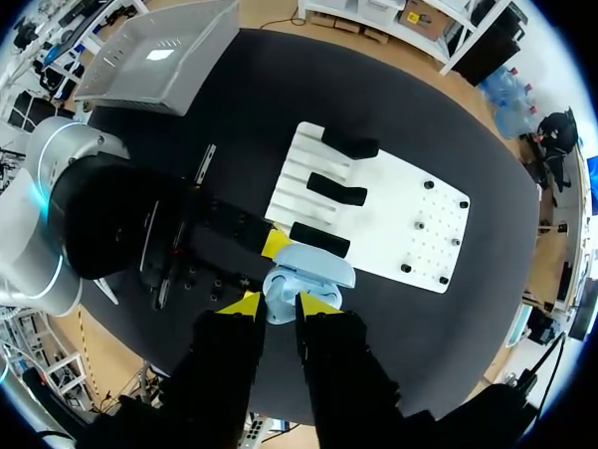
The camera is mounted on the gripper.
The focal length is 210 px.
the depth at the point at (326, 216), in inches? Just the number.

10.1

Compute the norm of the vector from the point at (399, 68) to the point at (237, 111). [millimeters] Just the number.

1409

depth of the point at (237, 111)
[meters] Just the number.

0.262

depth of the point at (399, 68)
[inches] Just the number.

40.0

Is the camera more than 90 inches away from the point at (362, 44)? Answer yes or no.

no

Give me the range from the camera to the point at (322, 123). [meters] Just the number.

0.263

